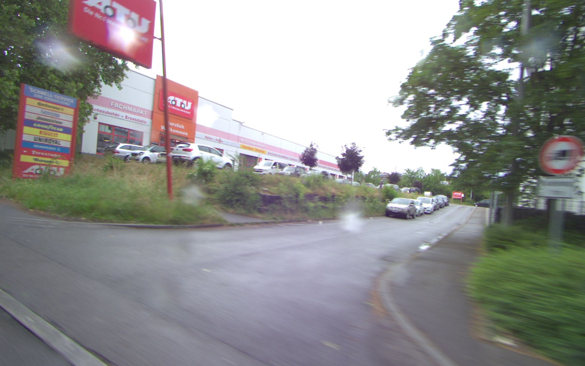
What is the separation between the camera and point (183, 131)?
3308 centimetres

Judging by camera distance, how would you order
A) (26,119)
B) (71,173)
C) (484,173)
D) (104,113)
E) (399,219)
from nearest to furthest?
(484,173), (26,119), (71,173), (399,219), (104,113)

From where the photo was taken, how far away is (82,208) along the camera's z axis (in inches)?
328

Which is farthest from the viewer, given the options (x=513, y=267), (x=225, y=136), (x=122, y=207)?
(x=225, y=136)

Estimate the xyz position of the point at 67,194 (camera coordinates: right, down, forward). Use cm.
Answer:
(-668, 34, 943)

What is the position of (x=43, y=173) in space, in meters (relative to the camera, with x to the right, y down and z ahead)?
(-9.23, -0.33, 11.78)

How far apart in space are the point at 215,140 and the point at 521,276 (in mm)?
35483

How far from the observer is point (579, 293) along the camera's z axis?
3.62 meters

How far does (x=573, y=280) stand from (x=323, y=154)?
58.3 meters

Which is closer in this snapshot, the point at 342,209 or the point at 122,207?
the point at 122,207

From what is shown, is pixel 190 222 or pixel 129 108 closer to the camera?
pixel 190 222

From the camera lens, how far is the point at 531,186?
15342 mm

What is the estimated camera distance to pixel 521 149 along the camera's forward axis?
367 inches

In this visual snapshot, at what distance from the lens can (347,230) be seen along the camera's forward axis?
43.8ft

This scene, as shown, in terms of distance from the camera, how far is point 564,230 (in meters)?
9.49

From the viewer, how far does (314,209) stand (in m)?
16.4

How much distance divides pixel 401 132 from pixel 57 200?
12031mm

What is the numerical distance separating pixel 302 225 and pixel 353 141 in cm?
1938

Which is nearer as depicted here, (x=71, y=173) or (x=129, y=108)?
(x=71, y=173)

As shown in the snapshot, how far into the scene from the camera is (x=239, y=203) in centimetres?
1360

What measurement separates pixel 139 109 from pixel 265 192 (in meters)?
20.3

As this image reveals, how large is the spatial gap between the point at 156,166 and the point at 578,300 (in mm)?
19247

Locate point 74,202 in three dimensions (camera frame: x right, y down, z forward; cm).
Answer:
(-585, 52, 854)
